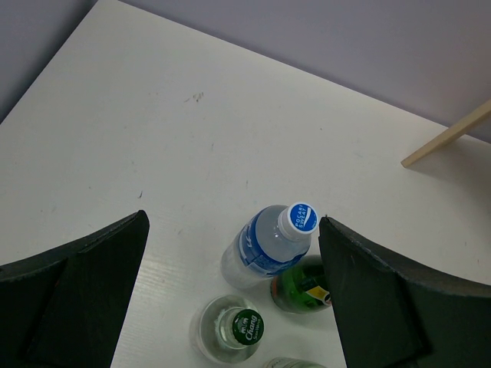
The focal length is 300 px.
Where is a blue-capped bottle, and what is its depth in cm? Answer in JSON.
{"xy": [273, 241], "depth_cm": 27.5}
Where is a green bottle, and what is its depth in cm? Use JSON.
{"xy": [299, 289], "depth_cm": 34.4}
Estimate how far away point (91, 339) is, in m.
0.10
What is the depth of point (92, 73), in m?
0.51
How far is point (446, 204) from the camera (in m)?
0.60
